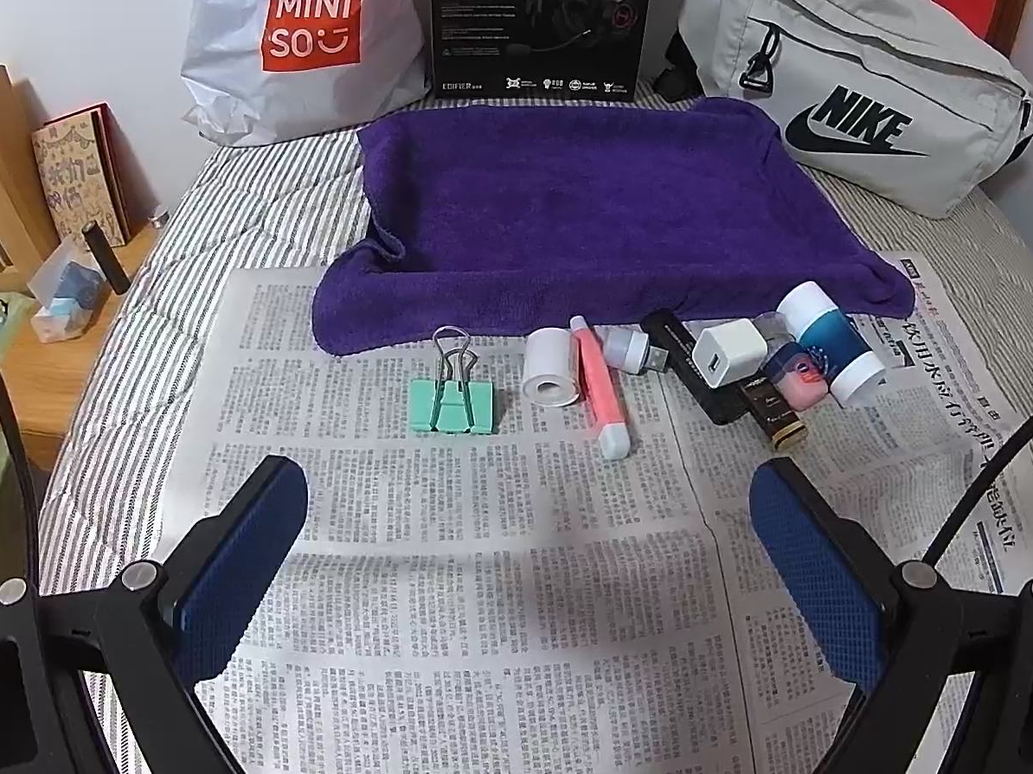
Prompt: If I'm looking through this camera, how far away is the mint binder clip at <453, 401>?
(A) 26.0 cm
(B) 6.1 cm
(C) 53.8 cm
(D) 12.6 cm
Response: A

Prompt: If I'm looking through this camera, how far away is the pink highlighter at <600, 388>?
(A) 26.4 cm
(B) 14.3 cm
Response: A

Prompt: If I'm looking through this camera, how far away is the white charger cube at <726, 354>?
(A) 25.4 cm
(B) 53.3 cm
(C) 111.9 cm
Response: A

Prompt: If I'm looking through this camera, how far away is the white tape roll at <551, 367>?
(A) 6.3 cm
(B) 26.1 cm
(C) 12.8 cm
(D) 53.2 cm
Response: B

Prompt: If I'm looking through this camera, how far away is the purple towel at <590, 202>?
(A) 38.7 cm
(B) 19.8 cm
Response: A

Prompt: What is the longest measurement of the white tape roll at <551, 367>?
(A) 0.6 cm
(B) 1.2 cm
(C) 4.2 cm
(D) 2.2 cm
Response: C

